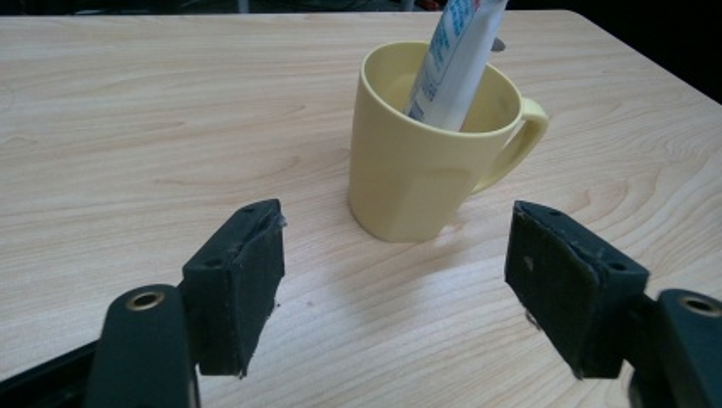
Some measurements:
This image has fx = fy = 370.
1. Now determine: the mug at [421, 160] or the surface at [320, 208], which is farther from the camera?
the surface at [320, 208]
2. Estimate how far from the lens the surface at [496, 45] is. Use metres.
approximately 0.469 m
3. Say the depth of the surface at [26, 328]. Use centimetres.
approximately 17.7 cm
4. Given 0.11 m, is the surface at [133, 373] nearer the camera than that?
yes
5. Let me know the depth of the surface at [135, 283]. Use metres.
approximately 0.200 m
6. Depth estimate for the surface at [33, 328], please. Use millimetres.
approximately 177 mm
